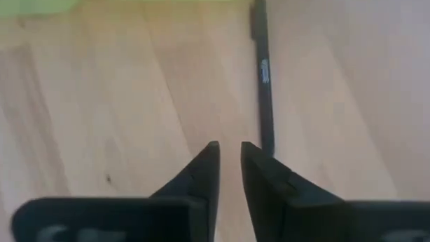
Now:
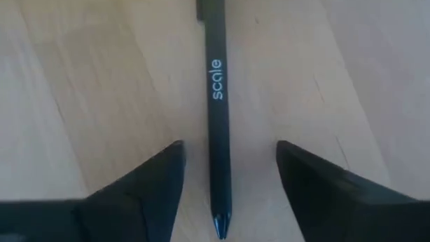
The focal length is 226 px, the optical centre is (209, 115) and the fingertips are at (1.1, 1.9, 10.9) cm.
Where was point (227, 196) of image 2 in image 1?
[274, 142]
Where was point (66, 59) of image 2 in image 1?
[176, 63]
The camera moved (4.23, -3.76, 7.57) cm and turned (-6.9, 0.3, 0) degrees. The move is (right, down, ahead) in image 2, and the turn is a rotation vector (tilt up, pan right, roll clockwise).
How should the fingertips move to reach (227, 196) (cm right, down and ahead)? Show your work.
In image 1: (274, 142)
Lens distortion: small
With the camera's turn undone = (274, 142) rotated by (6.9, -0.3, 0) degrees = (272, 115)
Shift in y = 115 − 196 = -81 px
Pixels from centre = 115 − 115 = 0 px
Depth = (focal length × move down − pixels from centre × move ahead) ÷ shift = (226 × (-3.76) − 0 × 7.57) ÷ (-81) = (-849.76 − 0) ÷ (-81) = -849.76 ÷ (-81) = 10.5 cm
Right of the camera = (x − centre x) × depth ÷ focal length = (227 − 209) × 10.5 ÷ 226 = 0.8 cm
Down from the camera = (y − centre y) × depth ÷ focal length = (196 − 115) × 10.5 ÷ 226 = 3.8 cm
Offset = (right, down, depth) − fingertips = (0.8, 3.8, 10.5) − (1.1, 1.9, 10.9) = (-0.3, 1.9, -0.4) cm
Is that point where the fingertips would close? maybe
